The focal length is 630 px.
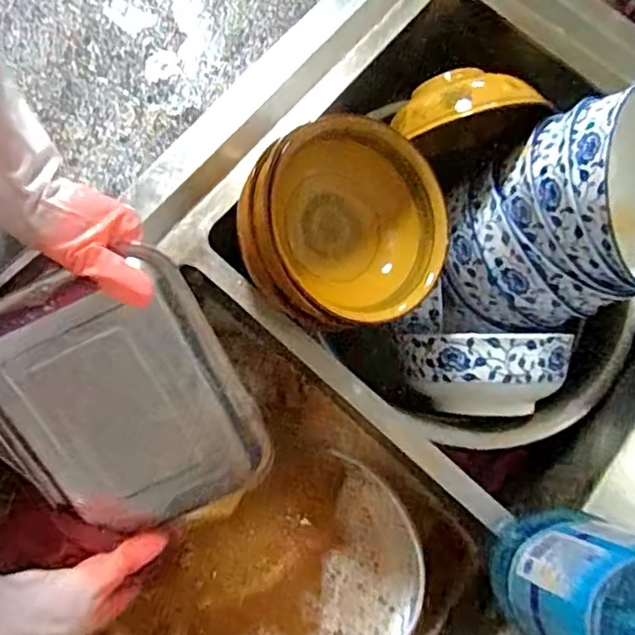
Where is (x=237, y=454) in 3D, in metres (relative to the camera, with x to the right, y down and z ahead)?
(-0.075, 0.115, 0.572)

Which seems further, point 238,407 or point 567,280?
point 567,280

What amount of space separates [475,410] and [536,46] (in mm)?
435

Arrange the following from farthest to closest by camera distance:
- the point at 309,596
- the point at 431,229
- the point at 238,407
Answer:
the point at 309,596 > the point at 431,229 > the point at 238,407

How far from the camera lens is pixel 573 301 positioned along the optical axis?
0.679 m

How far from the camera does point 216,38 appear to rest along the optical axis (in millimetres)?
1649

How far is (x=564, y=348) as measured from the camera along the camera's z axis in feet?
2.265

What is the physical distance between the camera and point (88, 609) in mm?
517

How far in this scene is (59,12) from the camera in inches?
61.87

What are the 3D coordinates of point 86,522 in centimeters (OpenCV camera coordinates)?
(-20.8, 17.5, 56.9)

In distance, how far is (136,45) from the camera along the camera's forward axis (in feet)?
5.263

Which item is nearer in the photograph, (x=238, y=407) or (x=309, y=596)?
(x=238, y=407)

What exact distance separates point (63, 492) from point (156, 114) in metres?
1.259

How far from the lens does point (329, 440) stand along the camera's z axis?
711mm

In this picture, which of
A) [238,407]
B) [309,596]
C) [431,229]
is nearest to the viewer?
[238,407]

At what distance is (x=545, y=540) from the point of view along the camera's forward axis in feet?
1.768

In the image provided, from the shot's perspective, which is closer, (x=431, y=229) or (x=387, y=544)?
(x=431, y=229)

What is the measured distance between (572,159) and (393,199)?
17.1 centimetres

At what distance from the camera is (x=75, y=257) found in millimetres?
440

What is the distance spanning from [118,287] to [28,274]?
88 millimetres

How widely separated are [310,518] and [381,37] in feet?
1.754

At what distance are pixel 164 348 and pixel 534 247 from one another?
382mm

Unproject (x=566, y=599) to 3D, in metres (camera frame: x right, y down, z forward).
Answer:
(0.164, 0.184, 0.479)
